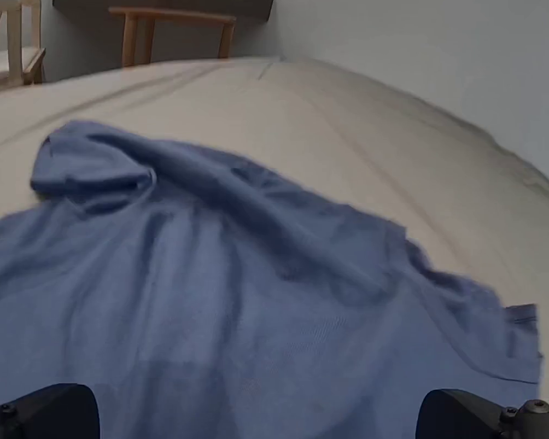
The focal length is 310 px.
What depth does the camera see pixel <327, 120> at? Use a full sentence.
Pixel <327, 120> has a depth from the camera of 50.9 cm.
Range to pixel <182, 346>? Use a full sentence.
Along the camera's viewing axis, pixel <182, 346> is 13.2 cm out.
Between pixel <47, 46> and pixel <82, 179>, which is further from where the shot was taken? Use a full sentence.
Of pixel <82, 179> and pixel <47, 46>, the camera is farther from pixel <47, 46>.
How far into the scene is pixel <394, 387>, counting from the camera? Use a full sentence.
The distance from the camera to pixel <394, 387> is 14.0 cm.
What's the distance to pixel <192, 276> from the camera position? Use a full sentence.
The distance from the camera to pixel <192, 276> is 17.4 cm.
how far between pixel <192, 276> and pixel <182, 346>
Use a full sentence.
The vector from pixel <192, 276> to pixel <182, 346> has a length of 4.9 cm.
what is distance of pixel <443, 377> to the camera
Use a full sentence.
The z-distance from the camera to pixel <443, 377> is 14.4 cm.
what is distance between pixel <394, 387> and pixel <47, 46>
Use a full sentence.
Pixel <47, 46> lies at a distance from pixel <394, 387> of about 193.8 cm.
